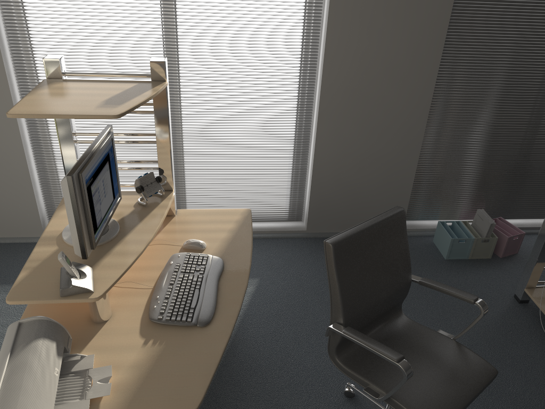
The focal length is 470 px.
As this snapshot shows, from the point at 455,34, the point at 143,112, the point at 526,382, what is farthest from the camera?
the point at 455,34

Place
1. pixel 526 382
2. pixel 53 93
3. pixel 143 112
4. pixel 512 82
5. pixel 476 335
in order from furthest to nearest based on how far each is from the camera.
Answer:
pixel 512 82 > pixel 476 335 > pixel 526 382 > pixel 143 112 > pixel 53 93

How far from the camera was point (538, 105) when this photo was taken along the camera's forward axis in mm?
3493

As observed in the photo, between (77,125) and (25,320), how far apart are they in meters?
1.89

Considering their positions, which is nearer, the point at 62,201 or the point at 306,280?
the point at 62,201

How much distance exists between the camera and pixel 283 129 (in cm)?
338

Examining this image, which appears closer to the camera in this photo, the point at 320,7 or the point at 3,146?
the point at 320,7

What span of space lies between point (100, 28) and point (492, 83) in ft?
8.79

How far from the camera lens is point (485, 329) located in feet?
9.75

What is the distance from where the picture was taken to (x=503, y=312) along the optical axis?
123 inches

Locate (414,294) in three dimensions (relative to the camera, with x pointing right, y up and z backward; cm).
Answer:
(97, -62, -324)

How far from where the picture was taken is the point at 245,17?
117 inches

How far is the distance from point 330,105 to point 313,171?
52cm

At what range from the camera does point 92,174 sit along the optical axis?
6.17 ft

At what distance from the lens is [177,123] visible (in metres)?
3.29

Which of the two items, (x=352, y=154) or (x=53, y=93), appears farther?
(x=352, y=154)

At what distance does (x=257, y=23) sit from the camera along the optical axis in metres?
3.01

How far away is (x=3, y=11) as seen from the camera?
2.83 metres

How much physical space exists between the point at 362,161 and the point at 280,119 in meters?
0.69

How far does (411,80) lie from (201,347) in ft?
7.68

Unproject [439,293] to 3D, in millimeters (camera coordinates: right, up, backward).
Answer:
(1152, -612, -3259)

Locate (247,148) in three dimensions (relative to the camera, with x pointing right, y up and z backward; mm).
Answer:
(-180, 404, -3431)

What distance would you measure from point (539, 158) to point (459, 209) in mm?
711
